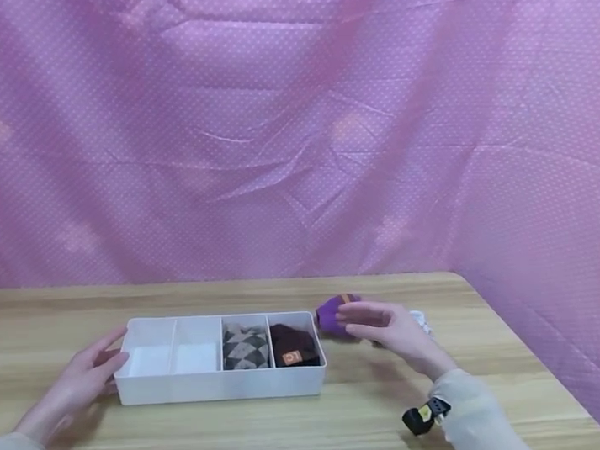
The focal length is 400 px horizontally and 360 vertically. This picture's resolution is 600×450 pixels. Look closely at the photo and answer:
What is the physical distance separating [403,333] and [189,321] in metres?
0.315

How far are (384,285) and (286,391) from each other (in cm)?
37.9

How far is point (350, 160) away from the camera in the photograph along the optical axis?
73.2 cm

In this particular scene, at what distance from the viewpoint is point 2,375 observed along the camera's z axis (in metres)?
0.560

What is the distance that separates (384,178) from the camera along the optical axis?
772 millimetres

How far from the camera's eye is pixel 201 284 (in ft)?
2.632

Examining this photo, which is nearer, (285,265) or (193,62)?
(193,62)

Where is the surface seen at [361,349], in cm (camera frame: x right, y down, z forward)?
(9.9, 22.7, 69.1)

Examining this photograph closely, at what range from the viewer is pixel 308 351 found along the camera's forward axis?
2.003ft

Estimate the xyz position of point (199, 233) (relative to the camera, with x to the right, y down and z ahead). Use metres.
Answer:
(-0.194, 0.019, 0.765)

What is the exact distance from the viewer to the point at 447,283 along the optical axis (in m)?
0.875

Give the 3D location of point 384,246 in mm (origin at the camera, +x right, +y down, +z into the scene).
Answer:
(173, 49, 867)

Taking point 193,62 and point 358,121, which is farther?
point 358,121

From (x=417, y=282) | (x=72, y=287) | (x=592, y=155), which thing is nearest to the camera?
(x=592, y=155)

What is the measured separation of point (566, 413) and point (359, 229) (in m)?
0.428

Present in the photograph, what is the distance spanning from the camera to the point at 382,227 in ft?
2.743

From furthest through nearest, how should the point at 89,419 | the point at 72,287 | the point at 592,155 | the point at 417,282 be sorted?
the point at 417,282 > the point at 72,287 > the point at 592,155 > the point at 89,419

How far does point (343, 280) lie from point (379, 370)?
26.0 centimetres

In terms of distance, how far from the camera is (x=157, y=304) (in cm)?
74.9

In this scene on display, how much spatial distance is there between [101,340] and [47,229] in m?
0.297

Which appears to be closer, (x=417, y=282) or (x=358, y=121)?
(x=358, y=121)

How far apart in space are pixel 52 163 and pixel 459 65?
0.700m

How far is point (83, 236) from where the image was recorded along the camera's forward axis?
2.375 feet
